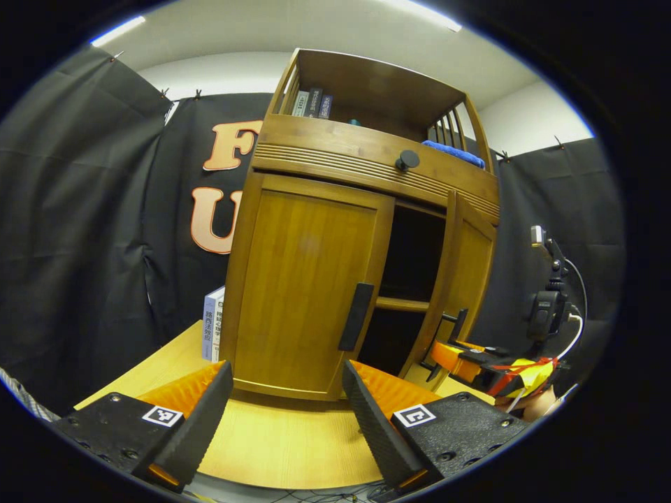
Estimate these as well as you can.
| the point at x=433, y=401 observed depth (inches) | 3.2 |
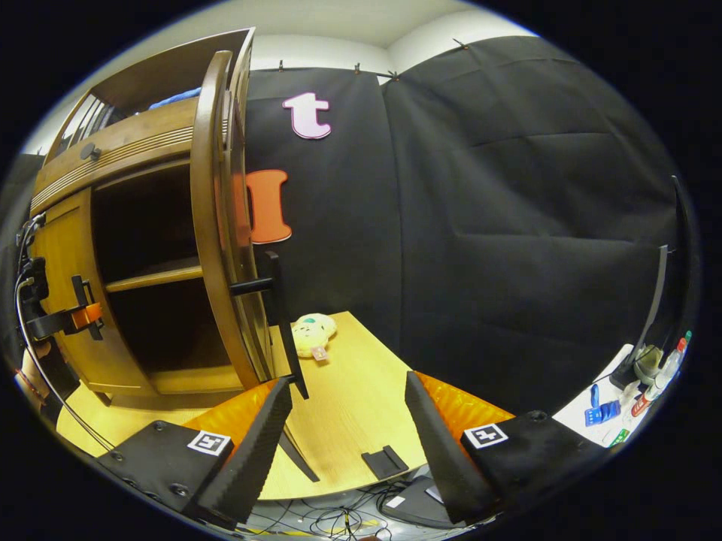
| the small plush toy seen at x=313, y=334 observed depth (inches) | 29.7 |
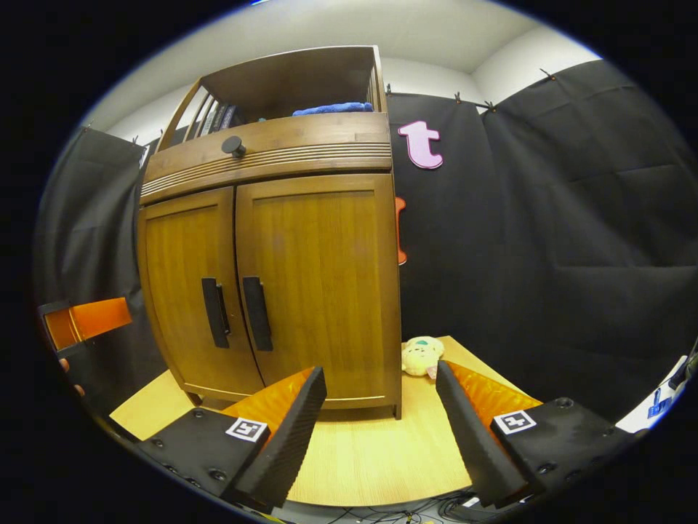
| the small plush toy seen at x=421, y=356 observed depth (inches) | 27.3 |
